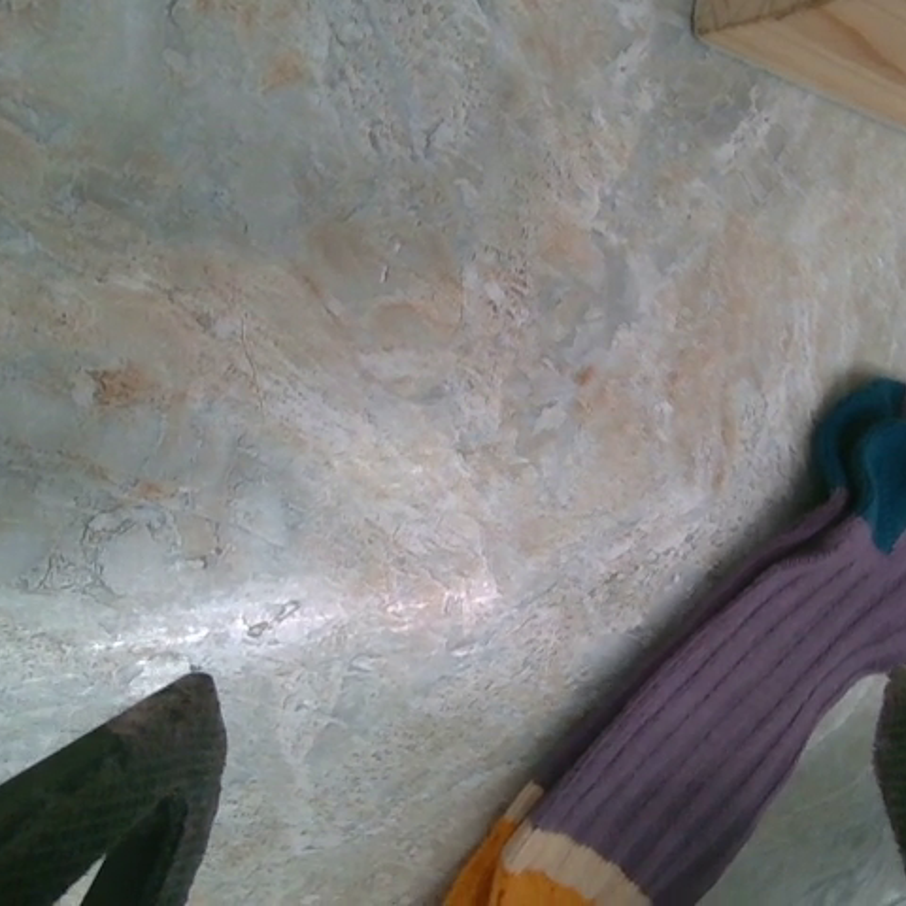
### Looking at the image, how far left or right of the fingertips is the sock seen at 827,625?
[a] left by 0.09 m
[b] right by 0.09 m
b

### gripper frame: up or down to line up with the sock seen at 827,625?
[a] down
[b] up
a

